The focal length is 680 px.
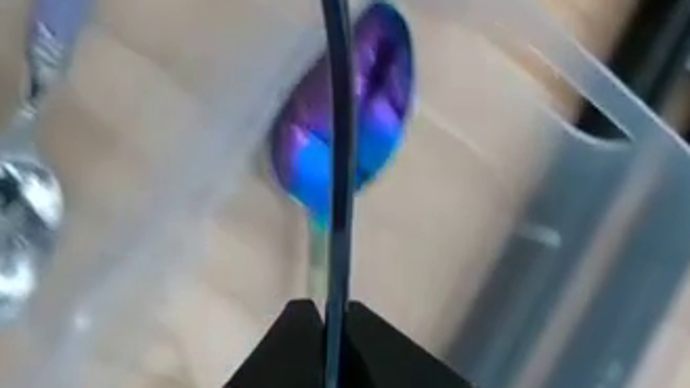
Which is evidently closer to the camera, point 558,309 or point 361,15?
point 361,15

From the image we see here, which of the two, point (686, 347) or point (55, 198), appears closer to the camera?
point (55, 198)

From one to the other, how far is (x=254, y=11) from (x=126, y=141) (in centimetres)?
5.5

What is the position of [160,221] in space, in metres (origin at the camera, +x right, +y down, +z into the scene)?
(-0.057, 0.008, 0.204)

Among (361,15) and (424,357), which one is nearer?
(424,357)

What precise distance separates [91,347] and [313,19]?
0.123 m

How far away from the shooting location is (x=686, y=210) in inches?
10.85

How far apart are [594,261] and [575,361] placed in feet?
0.141

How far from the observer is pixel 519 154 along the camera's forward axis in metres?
0.258

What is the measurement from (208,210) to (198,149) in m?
0.019

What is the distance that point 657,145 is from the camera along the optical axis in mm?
266

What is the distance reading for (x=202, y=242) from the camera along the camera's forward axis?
0.211m

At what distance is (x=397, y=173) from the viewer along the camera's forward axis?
0.780 ft

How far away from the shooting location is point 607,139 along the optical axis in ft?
0.882

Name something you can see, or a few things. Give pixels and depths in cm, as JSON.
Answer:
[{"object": "purple-blue spoon", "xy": [382, 80], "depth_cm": 20.2}]

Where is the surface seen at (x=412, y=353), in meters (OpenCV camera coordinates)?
(0.008, 0.020, 0.086)

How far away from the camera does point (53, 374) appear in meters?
0.196

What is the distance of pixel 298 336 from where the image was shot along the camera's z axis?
8.9 centimetres
